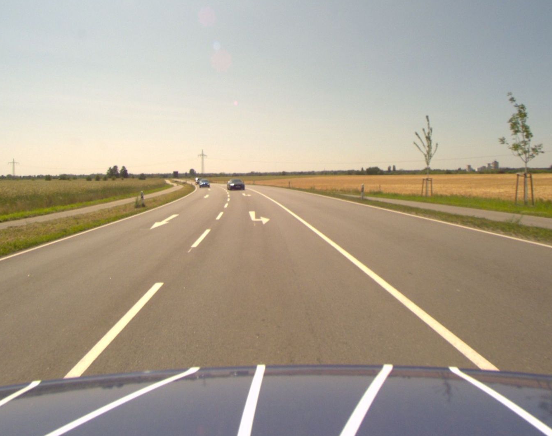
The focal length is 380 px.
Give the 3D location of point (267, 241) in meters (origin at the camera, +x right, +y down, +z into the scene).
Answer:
(-0.26, 0.57, 9.91)

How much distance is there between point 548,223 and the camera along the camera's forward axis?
14.2 m

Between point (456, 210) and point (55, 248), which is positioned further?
point (456, 210)

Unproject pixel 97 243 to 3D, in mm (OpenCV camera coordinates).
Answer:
(-4917, 684, 10254)

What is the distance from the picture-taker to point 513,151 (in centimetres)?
2040

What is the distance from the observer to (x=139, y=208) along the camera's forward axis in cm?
2134

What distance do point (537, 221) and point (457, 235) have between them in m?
6.98

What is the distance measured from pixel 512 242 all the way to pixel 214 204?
1790 centimetres

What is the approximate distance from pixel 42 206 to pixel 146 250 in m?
18.6

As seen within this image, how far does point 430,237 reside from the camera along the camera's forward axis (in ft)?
32.5

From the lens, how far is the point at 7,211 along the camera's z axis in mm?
20134

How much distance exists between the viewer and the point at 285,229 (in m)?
12.2

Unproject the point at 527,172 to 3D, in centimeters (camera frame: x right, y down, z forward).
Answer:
(1307, -247, 1996)

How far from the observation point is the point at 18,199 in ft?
72.0

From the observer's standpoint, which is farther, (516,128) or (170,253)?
(516,128)

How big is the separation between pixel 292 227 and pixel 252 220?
2535mm

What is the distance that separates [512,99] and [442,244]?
15369mm

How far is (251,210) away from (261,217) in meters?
3.46

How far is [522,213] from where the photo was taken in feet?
57.9

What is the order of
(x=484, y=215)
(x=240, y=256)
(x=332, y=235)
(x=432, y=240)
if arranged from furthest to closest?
(x=484, y=215) → (x=332, y=235) → (x=432, y=240) → (x=240, y=256)

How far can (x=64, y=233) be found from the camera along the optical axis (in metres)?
11.8

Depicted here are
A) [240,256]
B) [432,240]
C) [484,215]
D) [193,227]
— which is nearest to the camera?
[240,256]
